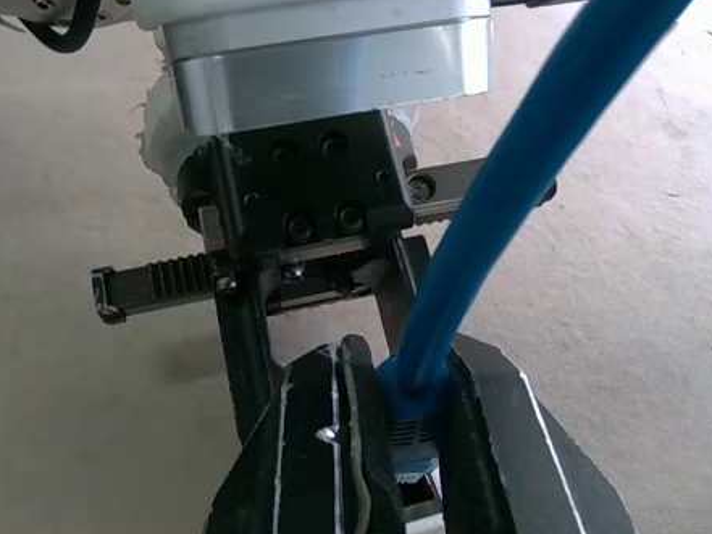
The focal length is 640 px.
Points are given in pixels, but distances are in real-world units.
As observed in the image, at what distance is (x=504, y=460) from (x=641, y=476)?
0.362 feet

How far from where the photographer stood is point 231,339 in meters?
0.13

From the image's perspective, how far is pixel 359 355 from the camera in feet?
0.27

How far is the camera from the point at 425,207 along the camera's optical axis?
155 millimetres

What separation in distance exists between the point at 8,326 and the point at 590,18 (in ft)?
0.61

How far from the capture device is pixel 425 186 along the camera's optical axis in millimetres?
159

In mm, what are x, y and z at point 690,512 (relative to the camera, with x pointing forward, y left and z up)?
(148, -78, -57)

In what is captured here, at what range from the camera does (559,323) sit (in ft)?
0.62

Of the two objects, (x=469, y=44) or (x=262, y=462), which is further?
(x=469, y=44)

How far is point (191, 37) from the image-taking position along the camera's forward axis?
0.275ft

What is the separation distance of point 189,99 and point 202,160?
46mm

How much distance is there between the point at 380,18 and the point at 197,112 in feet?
0.10

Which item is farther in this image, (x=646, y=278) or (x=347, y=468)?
(x=646, y=278)

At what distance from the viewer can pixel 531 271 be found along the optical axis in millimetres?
204

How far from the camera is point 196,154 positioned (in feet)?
0.46

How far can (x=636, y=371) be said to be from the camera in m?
0.18

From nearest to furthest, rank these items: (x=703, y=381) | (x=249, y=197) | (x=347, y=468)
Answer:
1. (x=347, y=468)
2. (x=249, y=197)
3. (x=703, y=381)

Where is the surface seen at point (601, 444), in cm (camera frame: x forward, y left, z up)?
(16.1, -6.2, -4.5)

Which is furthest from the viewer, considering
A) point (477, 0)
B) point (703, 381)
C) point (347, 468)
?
point (703, 381)

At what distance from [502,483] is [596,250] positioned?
0.16 metres

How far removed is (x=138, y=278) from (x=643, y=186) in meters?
0.18

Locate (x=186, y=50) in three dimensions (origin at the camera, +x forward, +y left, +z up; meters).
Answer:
(0.086, 0.023, 0.029)

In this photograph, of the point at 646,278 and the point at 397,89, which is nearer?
the point at 397,89
